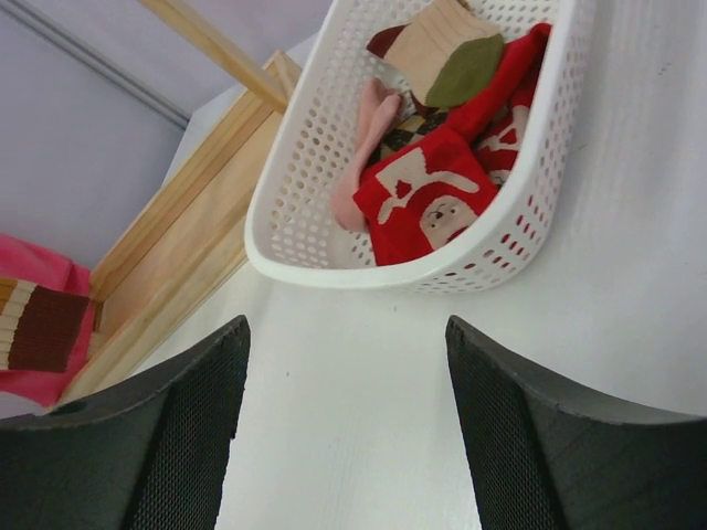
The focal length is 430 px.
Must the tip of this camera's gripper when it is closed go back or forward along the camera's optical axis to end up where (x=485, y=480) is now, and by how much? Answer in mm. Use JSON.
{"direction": "back", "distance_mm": 44}

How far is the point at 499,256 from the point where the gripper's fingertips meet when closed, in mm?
122

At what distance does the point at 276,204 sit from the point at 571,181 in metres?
0.224

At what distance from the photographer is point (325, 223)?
1.298 feet

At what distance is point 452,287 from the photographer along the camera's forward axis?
26.1 centimetres

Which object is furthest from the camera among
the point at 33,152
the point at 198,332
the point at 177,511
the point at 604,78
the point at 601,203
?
the point at 33,152

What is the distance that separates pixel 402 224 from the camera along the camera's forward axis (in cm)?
29.8

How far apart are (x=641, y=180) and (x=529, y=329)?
0.105 meters

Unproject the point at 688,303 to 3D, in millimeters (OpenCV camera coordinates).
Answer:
(162, 18, 205)

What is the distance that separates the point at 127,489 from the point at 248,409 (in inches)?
13.64

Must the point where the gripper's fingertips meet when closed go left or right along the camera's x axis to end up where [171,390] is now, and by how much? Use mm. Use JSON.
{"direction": "left", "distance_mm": 34}

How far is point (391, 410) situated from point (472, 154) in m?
0.177

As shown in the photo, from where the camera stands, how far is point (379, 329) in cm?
32.9

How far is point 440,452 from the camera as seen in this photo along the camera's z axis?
0.258 meters

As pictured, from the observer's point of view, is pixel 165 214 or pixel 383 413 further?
pixel 165 214

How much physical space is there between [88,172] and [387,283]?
2.685 feet

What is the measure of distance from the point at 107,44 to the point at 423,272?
870mm

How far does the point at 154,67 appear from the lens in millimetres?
824

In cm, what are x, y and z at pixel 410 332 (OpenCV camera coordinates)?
(4.2, 4.8, 30.8)

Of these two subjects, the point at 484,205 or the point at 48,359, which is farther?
the point at 48,359

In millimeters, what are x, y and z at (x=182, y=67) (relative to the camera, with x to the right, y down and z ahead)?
(-317, -373, 805)

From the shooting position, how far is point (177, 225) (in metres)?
0.688

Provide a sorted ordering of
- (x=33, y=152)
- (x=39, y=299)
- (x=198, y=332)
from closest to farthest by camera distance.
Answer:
(x=39, y=299) < (x=198, y=332) < (x=33, y=152)

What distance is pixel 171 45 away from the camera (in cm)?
76.1

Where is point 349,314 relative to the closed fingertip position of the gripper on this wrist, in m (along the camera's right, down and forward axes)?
(0.000, 0.019, 0.208)

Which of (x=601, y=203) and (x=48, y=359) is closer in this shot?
(x=601, y=203)

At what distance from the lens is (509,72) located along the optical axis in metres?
0.255
